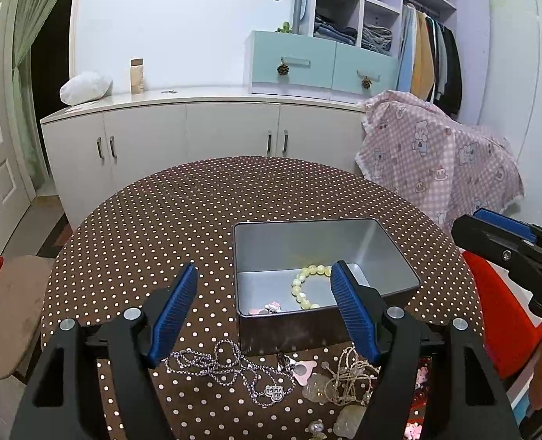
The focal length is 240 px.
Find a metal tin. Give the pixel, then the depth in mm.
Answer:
[399, 271], 181 mm

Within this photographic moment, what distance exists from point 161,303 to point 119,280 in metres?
0.178

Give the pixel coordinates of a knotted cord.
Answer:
(349,373)

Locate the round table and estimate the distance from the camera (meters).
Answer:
(169, 213), 0.310 meters

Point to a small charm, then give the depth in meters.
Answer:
[272, 306], 0.208 meters

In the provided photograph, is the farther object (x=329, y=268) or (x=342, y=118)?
(x=342, y=118)

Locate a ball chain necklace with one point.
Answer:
[224, 365]

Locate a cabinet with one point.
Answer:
[224, 131]

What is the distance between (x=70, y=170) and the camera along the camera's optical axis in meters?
0.826

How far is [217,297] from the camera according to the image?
0.214 m

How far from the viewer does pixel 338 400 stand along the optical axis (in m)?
0.140

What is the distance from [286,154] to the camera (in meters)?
1.007

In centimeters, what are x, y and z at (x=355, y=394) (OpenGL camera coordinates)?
(6.7, -13.9, -14.4)

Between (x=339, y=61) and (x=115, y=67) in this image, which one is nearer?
(x=339, y=61)

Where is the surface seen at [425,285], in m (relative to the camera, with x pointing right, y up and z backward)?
(0.184, -0.081, -0.237)

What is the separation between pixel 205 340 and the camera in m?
0.176

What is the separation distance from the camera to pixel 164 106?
79.3 centimetres

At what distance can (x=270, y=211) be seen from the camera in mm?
339

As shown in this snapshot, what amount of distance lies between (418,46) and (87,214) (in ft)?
6.195

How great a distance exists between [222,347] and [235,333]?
18mm

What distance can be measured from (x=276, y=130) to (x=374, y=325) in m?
0.956

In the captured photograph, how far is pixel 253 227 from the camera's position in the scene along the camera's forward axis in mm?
207

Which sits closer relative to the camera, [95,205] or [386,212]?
[386,212]
